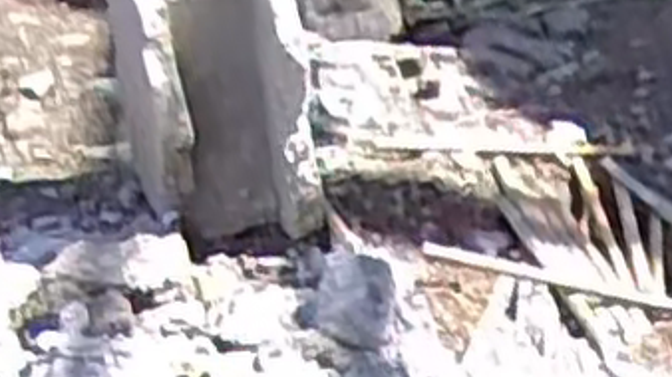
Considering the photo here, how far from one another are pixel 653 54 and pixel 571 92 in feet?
0.561

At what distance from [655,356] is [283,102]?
299mm

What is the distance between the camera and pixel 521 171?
1138mm

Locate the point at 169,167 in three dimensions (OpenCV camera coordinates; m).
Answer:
(-0.116, -0.014, 0.943)

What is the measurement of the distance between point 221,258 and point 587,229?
0.296 m

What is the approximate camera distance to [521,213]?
106.4 cm

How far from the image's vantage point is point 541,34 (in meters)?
1.762

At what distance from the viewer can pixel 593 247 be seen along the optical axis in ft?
3.336

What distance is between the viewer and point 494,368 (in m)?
0.818

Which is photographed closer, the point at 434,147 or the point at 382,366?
the point at 382,366

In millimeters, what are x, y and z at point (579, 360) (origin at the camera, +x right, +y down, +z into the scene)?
(154, 109, 852)

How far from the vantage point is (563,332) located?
0.883 metres

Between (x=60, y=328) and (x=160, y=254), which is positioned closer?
(x=60, y=328)

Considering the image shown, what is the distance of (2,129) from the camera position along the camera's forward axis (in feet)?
4.106

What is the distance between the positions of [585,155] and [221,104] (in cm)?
37.7

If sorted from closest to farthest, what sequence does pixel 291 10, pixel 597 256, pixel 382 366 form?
pixel 382 366, pixel 291 10, pixel 597 256

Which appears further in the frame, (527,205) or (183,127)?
(527,205)

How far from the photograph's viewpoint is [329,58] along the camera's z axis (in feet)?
5.036

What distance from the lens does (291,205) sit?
0.967 meters

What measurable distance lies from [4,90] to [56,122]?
6.14 inches

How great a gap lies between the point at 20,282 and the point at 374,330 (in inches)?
11.20

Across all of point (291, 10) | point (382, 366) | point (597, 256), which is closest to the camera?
point (382, 366)

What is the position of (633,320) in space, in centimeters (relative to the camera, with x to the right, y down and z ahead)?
(19.9, 8.8, 90.4)
